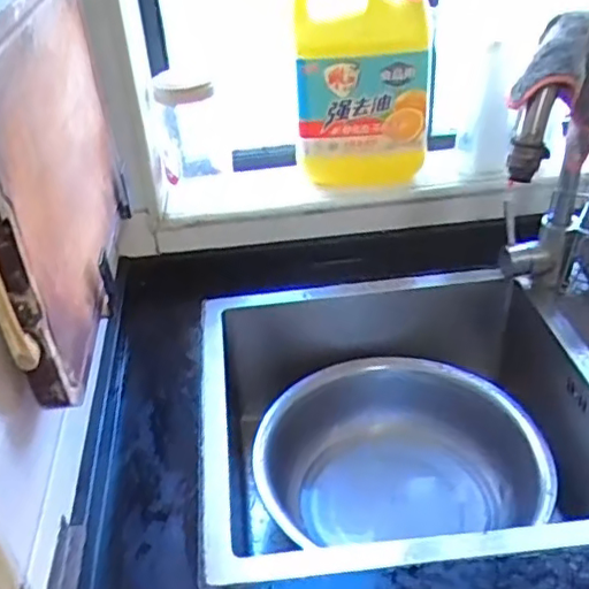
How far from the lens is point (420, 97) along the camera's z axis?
83.8 cm

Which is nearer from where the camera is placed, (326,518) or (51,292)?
(51,292)

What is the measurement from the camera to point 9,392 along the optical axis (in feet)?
1.517

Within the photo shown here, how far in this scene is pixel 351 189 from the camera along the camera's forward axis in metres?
0.891

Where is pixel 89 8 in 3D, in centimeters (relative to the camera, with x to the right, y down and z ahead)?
(-22.7, -31.6, 73.9)

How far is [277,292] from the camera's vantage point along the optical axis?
2.929ft

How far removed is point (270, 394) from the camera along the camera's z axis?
0.993 metres

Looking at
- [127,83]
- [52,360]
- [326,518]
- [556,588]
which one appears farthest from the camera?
[326,518]

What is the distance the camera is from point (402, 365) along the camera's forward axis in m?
0.940

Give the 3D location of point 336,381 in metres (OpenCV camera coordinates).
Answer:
(0.056, 0.117, 0.926)

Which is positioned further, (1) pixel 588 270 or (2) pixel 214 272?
(2) pixel 214 272

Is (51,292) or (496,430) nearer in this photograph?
(51,292)

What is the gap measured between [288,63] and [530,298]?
1.353 ft

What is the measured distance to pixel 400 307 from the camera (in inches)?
35.19

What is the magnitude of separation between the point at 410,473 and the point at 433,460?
3.5cm

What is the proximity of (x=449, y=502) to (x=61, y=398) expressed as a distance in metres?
0.577

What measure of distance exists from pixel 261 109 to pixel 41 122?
1.545 ft

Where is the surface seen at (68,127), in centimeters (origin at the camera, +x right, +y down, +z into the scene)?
(-19.5, -14.5, 57.8)

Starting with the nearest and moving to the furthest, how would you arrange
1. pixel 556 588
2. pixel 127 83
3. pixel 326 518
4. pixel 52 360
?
pixel 52 360
pixel 556 588
pixel 127 83
pixel 326 518

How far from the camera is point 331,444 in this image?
0.921 m

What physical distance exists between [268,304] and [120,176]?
260 mm

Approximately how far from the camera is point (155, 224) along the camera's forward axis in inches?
35.20

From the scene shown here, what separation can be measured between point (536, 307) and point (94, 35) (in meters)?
0.611
